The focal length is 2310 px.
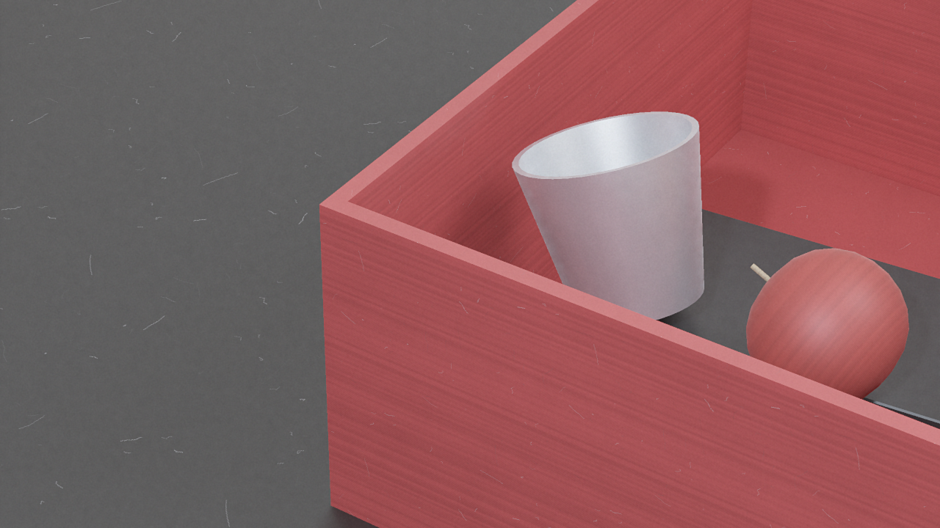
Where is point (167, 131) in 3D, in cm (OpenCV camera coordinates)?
(-17.5, -7.7, 133.4)

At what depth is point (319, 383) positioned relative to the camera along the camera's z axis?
1146 mm

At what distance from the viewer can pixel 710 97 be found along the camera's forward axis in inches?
50.34

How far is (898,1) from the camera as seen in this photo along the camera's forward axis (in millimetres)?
1231

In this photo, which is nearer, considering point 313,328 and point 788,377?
point 788,377

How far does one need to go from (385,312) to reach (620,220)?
111mm

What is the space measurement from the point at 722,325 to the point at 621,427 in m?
0.139

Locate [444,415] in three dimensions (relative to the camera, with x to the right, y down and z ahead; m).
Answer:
(-0.011, 0.066, 0.996)

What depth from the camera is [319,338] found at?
1176 mm

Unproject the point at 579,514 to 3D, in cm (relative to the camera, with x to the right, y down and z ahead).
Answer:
(4.7, 10.7, 97.9)

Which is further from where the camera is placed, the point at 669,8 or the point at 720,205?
the point at 720,205

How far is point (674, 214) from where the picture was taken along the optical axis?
1011mm

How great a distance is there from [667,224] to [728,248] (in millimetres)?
111

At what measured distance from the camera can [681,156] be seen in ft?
3.297

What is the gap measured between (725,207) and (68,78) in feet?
1.329

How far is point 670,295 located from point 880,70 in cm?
29.6

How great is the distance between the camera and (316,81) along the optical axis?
1.380 m

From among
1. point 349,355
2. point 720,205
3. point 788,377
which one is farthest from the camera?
point 720,205

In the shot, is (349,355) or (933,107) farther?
(933,107)

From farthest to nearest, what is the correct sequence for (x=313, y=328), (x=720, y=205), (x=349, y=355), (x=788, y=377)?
(x=720, y=205)
(x=313, y=328)
(x=349, y=355)
(x=788, y=377)

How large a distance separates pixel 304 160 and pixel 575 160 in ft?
0.919

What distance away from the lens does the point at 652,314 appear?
102.6 cm

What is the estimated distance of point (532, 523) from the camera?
1000mm
